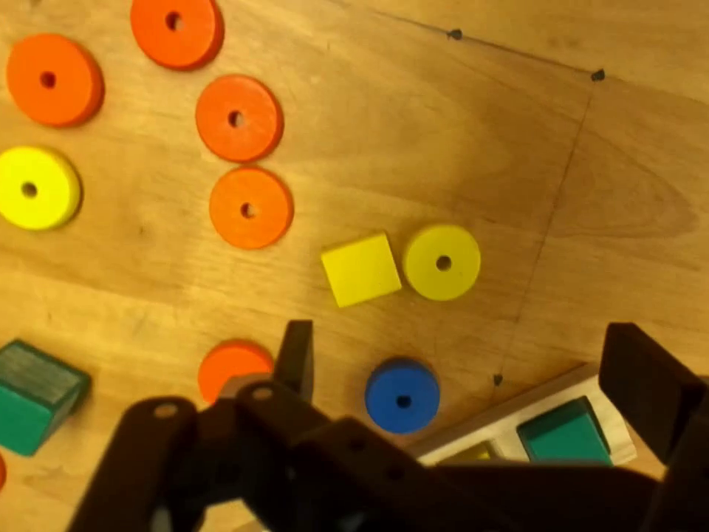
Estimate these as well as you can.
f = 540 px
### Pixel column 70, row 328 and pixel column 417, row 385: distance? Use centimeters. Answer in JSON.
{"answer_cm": 17.3}

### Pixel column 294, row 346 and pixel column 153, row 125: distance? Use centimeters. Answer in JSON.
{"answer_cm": 15.4}

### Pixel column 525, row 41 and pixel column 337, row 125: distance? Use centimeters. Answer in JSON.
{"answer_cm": 9.1}

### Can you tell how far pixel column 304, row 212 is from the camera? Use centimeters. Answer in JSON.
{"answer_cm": 25.6}

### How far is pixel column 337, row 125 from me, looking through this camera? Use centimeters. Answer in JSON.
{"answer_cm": 24.7}

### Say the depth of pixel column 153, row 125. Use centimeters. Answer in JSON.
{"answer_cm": 24.4}

